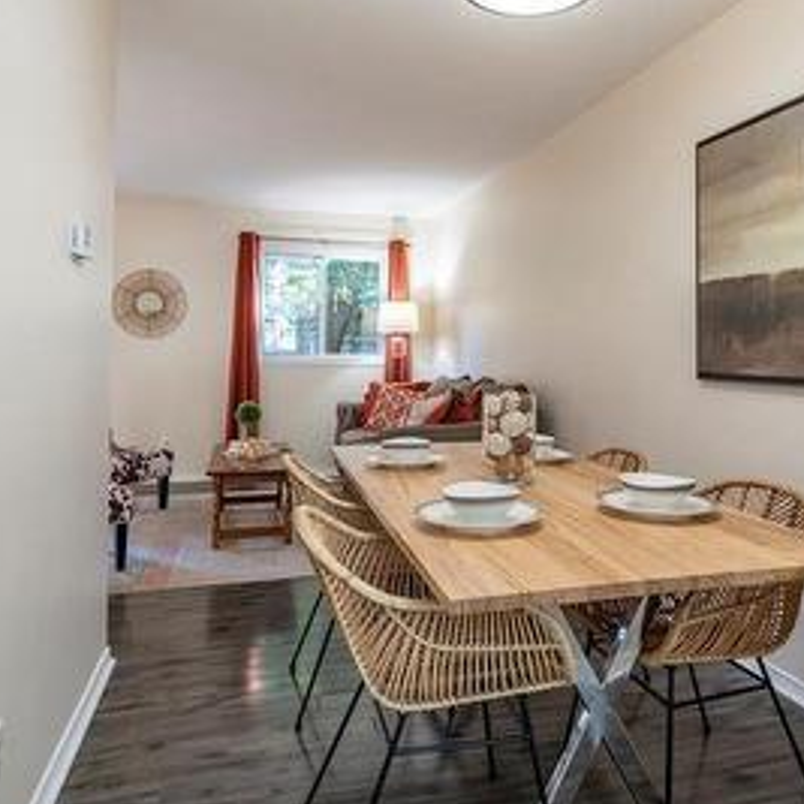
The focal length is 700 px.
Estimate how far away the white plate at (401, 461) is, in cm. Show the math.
Edges: (367, 461), (442, 460)
Real size ~ 24.9 cm
Size in the image = sqrt((442 - 367)**2 + (461 - 460)**2) = 75 px
Depth = focal length * real size / size in the image = 700 * 24.9 / 75 = 232.4 cm
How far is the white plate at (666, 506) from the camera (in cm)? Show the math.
Edges: (598, 504), (719, 510)
Real size ~ 27.9 cm
Size in the image = sqrt((719 - 598)**2 + (510 - 504)**2) = 121 px
Depth = focal length * real size / size in the image = 700 * 27.9 / 121 = 161.4 cm
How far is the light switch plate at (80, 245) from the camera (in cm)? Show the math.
Edges: (79, 219), (80, 265)
Real size ~ 13.1 cm
Size in the image = sqrt((80 - 79)**2 + (265 - 219)**2) = 46 px
Depth = focal length * real size / size in the image = 700 * 13.1 / 46 = 199.3 cm
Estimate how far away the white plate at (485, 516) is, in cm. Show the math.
Edges: (416, 519), (540, 517)
Real size ~ 26.8 cm
Size in the image = sqrt((540 - 416)**2 + (519 - 517)**2) = 124 px
Depth = focal length * real size / size in the image = 700 * 26.8 / 124 = 151.3 cm
